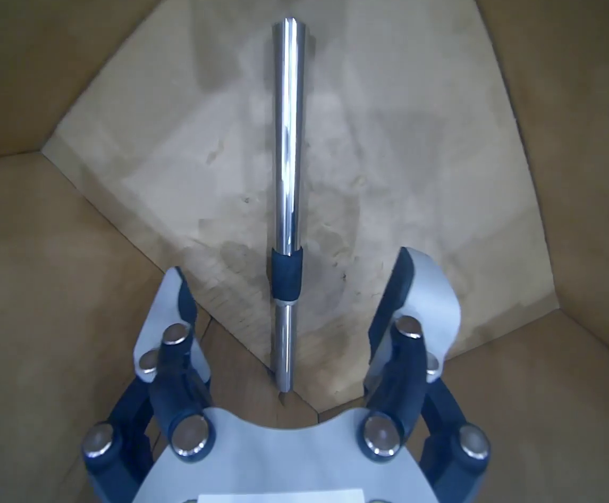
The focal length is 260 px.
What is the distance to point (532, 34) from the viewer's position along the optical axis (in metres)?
0.10

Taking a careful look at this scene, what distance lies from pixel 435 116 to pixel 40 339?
20.7cm

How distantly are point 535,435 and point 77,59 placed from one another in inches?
12.14

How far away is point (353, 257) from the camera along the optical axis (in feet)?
0.55

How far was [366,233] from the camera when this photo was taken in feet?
0.53

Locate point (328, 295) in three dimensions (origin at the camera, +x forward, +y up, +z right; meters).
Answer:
(0.179, -0.034, 0.015)

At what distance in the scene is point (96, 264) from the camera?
13.3cm

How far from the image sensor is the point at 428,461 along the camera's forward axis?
7.2 cm

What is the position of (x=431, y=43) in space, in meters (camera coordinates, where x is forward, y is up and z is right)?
(0.118, 0.098, 0.060)

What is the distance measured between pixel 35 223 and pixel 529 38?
9.34 inches

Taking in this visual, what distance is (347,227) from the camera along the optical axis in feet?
0.52

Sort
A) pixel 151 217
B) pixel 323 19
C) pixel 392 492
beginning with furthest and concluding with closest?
pixel 151 217
pixel 323 19
pixel 392 492

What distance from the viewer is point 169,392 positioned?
6.7cm

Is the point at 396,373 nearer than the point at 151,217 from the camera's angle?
Yes

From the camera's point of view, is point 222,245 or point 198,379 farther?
point 222,245

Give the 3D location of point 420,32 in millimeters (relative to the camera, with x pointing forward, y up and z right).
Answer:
(116, 102, 54)

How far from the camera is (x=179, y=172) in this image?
142mm

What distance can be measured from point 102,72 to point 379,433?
18.8cm

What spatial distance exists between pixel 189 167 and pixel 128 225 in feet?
0.18

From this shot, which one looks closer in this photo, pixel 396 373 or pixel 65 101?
pixel 396 373

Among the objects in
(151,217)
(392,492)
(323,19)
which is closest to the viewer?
(392,492)

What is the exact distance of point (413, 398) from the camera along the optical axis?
6.8cm

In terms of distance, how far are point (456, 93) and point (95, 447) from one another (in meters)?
0.20
